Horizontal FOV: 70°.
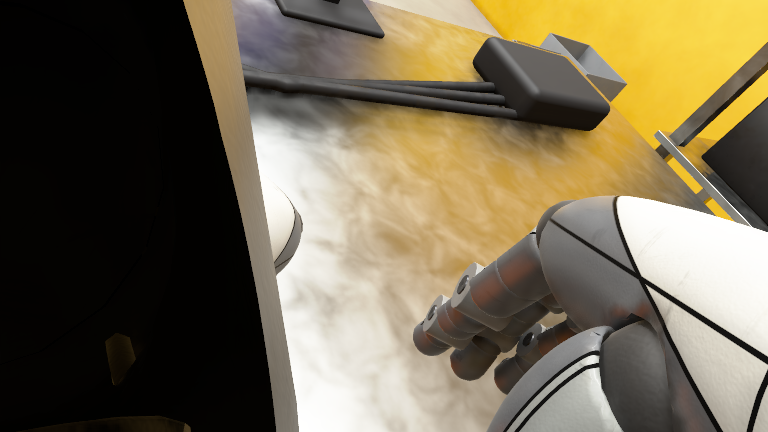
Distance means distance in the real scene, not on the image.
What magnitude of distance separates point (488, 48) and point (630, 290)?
1139mm

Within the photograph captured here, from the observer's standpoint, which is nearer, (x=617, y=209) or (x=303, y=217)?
(x=617, y=209)

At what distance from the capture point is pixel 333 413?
0.489 meters

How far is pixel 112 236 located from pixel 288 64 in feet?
2.678

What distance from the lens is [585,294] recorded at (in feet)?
0.331

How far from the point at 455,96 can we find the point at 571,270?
3.107 feet

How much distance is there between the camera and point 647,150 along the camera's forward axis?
138.6 cm

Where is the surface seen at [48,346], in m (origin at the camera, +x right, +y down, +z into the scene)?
(-0.044, 0.017, 0.072)

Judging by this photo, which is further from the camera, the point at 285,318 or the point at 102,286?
the point at 285,318

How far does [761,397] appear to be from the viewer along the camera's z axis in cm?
5.8

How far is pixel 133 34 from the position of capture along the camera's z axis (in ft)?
0.269

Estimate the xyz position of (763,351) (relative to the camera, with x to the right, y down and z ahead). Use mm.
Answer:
(42, 15, 61)

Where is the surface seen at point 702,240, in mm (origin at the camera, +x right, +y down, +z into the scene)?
(48, 4, 84)

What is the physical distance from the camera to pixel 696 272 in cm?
7.7

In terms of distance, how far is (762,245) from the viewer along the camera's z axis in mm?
76

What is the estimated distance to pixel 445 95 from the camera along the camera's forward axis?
1.003 m

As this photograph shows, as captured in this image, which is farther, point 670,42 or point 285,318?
point 670,42

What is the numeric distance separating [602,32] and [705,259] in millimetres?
3773

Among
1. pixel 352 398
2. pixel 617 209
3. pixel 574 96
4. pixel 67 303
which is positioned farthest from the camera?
pixel 574 96

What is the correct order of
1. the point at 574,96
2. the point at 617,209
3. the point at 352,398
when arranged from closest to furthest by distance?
the point at 617,209, the point at 352,398, the point at 574,96

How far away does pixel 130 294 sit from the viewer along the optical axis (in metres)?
0.075

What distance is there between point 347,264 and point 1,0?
0.548 meters
